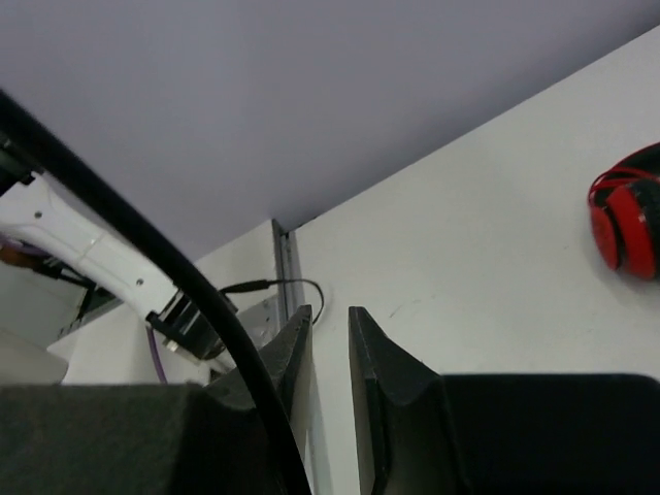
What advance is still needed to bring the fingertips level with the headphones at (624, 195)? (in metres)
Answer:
0.185 metres
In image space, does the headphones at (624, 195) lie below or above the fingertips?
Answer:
above
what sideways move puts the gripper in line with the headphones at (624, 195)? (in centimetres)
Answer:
25.6 centimetres right
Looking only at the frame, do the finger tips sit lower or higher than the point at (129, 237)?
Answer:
lower
